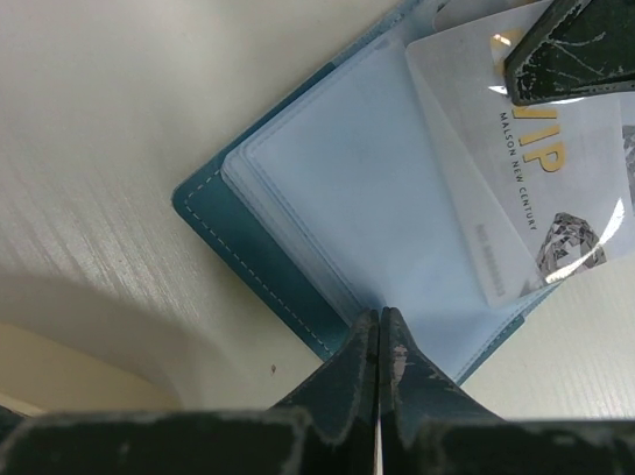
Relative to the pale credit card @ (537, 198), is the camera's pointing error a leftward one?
Yes.

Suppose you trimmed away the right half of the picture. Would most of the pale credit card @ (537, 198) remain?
No.

